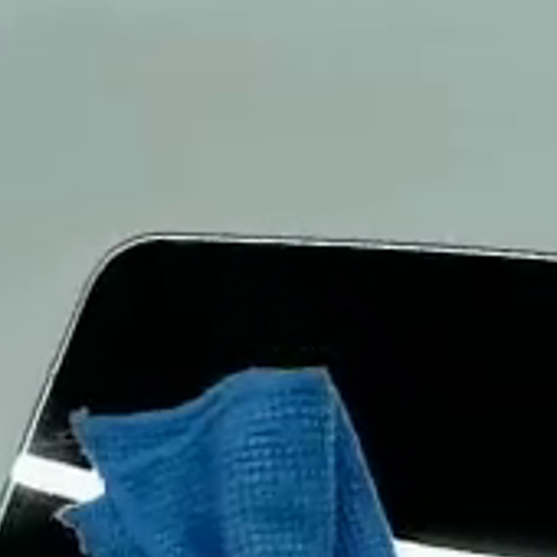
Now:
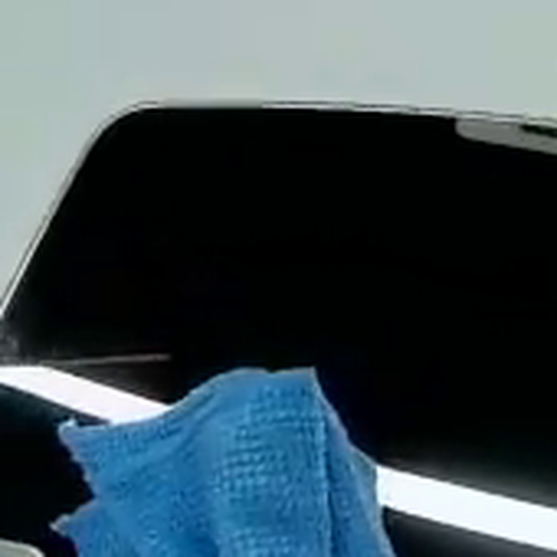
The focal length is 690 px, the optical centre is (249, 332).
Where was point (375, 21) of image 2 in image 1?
[389, 128]
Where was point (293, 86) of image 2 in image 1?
[307, 209]
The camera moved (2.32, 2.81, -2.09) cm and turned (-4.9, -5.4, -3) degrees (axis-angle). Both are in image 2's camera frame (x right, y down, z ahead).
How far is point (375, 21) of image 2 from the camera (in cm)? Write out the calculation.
Same point in image 1: (389, 128)
Lens distortion: too large to triangulate
Depth by eye ≈ 21.5 cm
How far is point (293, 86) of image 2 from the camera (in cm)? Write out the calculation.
Same point in image 1: (307, 209)
Lens distortion: too large to triangulate
Depth by eye ≈ 21.1 cm
